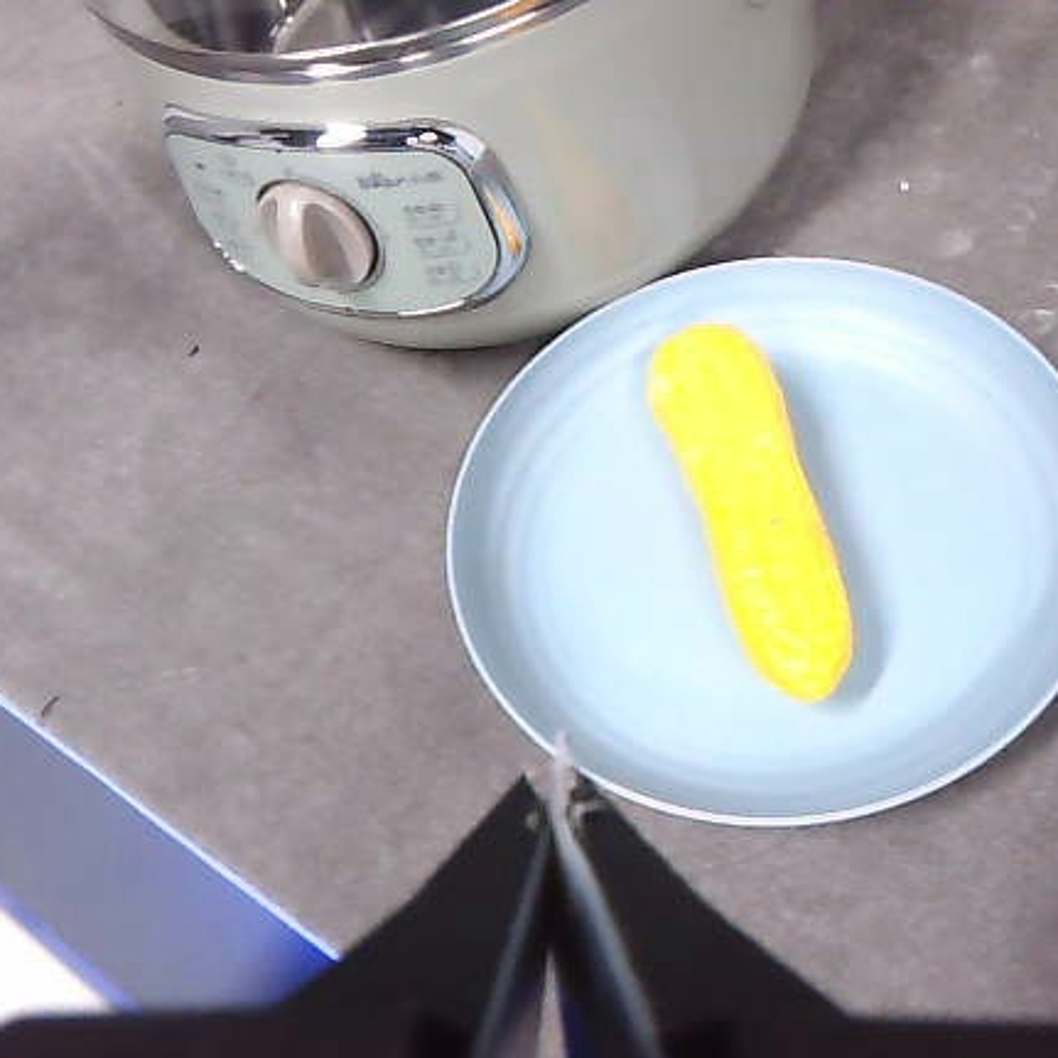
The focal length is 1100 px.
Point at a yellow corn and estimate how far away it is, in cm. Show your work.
Location: (718, 403)
Opposite edges: (705, 531), (811, 491)
Size in pixels = sqrt((811 - 705)**2 + (531 - 491)**2) = 113 px
Real size ~ 3.3 cm
Distance = focal length * real size / size in pixels = 1100 * 3.3 / 113 = 32.1 cm
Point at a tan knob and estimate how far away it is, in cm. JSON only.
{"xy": [315, 227], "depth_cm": 34.8}
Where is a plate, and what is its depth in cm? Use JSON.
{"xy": [953, 455], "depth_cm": 35.7}
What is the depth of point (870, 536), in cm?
35.1
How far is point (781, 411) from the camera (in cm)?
34.7
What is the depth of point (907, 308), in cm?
37.1
